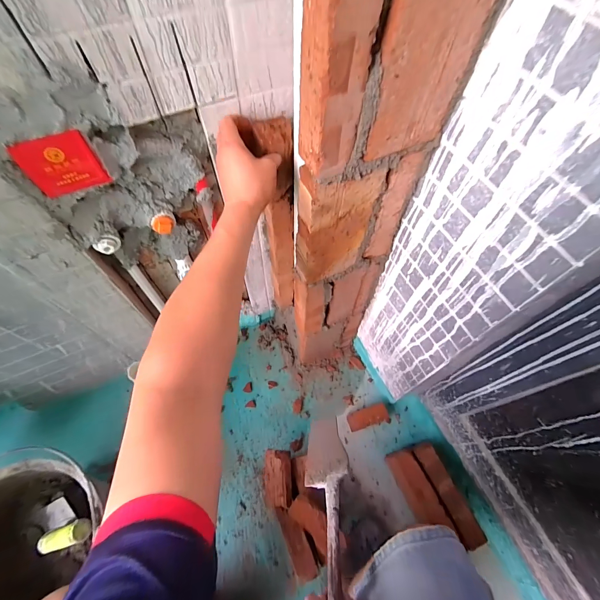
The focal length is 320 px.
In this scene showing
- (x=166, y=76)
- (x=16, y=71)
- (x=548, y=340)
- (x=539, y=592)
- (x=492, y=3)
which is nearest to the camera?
(x=492, y=3)

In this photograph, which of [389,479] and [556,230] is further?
[389,479]

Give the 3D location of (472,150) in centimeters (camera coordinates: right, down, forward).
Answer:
(19.9, -17.2, 37.0)

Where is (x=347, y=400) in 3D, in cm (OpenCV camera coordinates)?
(13.6, 28.6, 91.7)

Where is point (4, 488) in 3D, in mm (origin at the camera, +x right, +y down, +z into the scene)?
(-593, 378, 646)

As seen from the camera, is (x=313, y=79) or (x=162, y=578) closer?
(x=162, y=578)

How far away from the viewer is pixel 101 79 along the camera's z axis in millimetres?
354

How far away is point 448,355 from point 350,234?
0.280 meters

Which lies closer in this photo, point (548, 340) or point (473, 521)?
point (548, 340)

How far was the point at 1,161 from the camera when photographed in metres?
0.373

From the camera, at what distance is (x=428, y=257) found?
516 mm

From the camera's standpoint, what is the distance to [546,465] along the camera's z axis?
1.855 feet

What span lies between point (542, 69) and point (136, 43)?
39.7 centimetres

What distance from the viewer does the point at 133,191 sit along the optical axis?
51.3cm

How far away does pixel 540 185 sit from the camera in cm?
31.7

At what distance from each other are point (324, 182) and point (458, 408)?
61.5cm

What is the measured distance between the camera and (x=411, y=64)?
293 millimetres

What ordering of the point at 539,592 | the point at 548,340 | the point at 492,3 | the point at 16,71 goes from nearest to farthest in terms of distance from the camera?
the point at 492,3 → the point at 16,71 → the point at 548,340 → the point at 539,592

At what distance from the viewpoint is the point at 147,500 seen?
0.686 feet

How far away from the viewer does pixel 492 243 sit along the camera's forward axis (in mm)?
394

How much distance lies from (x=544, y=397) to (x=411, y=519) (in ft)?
1.557

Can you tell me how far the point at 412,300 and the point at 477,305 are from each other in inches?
6.09

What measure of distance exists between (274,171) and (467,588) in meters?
0.531
